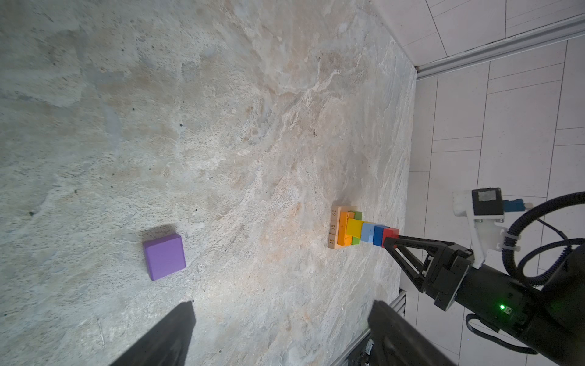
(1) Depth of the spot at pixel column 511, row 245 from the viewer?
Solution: 9.7 in
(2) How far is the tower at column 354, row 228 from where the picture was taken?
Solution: 14.2 in
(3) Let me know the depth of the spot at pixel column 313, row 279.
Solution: 14.3 in
